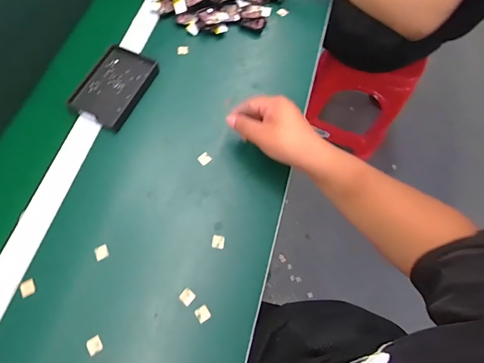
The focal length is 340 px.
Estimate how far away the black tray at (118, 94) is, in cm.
55.0
